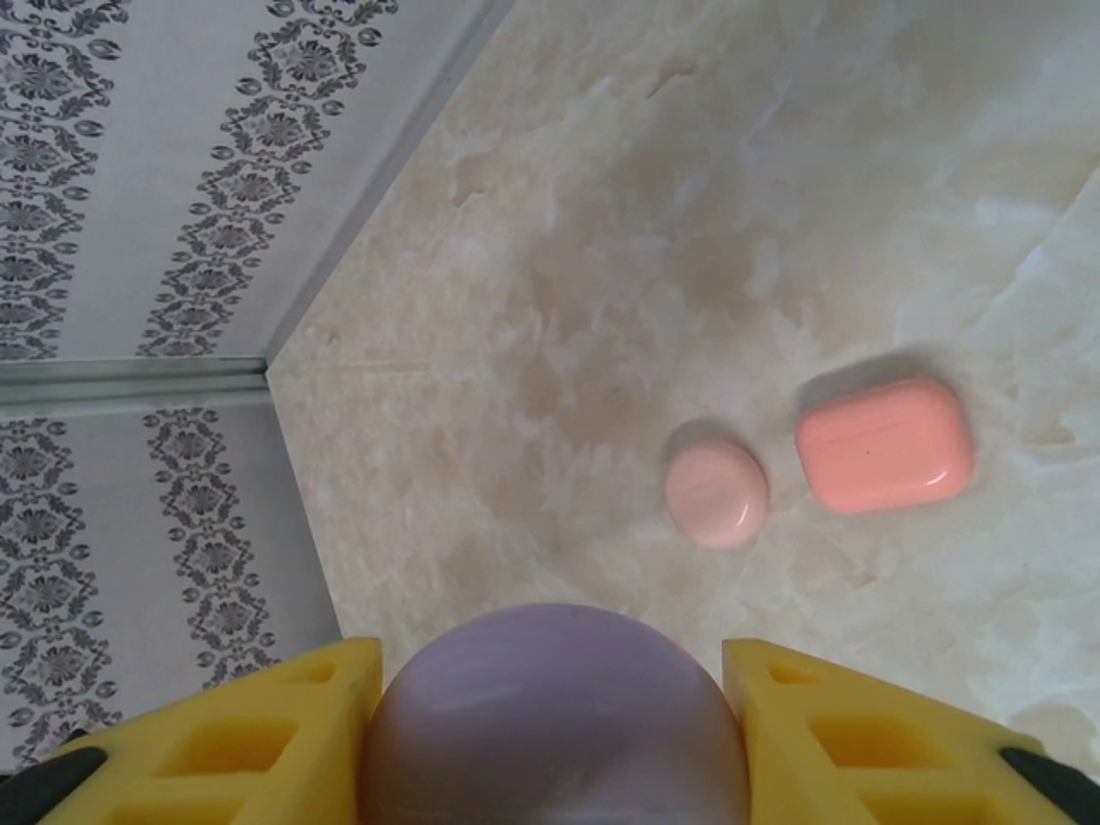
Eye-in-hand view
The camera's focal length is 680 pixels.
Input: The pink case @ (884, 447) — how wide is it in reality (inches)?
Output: 2.3
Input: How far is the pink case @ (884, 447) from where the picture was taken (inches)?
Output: 9.6
